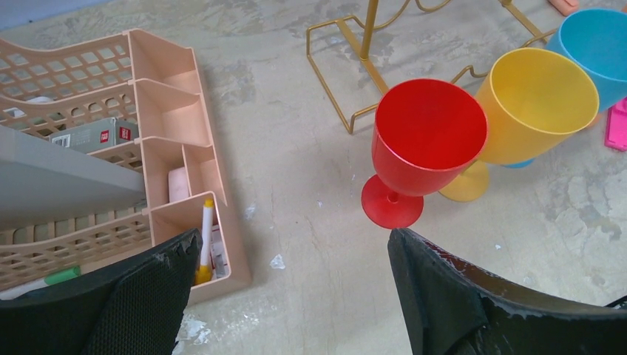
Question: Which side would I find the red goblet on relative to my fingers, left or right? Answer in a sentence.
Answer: Compared with the jaws, the red goblet is off to the right.

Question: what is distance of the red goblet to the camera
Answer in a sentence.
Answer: From the viewpoint of this photo, the red goblet is 29.5 cm away.

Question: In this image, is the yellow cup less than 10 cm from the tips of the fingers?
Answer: no

